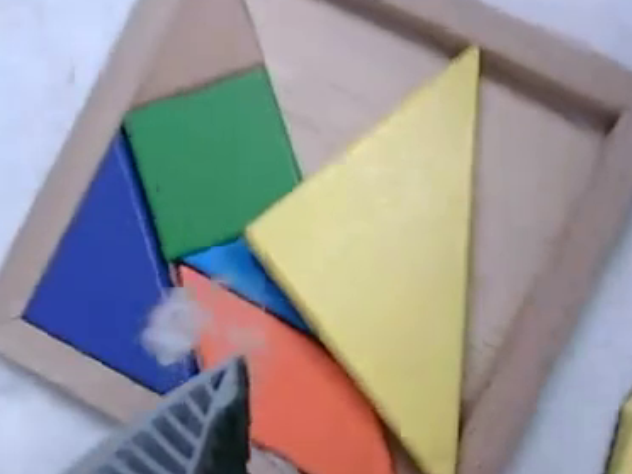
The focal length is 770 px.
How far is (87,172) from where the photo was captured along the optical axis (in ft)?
0.55

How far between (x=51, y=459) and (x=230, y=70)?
0.298 ft

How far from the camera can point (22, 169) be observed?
16.5cm

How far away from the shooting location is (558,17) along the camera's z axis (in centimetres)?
16.5

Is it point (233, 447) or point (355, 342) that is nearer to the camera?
point (233, 447)

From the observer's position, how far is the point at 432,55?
0.17 metres

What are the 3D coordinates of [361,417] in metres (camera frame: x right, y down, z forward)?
(0.009, 0.037, 0.161)

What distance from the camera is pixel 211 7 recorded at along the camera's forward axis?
0.541ft

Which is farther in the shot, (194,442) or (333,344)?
(333,344)

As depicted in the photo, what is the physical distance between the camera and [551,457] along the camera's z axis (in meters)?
0.16

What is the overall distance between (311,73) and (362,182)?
1.01 inches

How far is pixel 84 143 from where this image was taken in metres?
0.17

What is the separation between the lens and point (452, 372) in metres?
0.16

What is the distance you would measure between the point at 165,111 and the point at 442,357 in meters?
0.08

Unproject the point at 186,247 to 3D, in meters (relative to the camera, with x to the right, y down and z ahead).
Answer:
(-0.028, 0.002, 0.163)

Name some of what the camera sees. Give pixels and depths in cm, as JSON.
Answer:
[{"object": "large yellow triangle", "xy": [384, 265], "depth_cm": 16.1}, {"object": "green square", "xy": [213, 158], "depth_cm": 16.4}, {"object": "blue triangle", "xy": [99, 272], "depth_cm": 16.4}, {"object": "square wooden tray", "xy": [631, 162], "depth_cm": 16.2}]

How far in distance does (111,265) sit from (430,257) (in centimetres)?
6.8
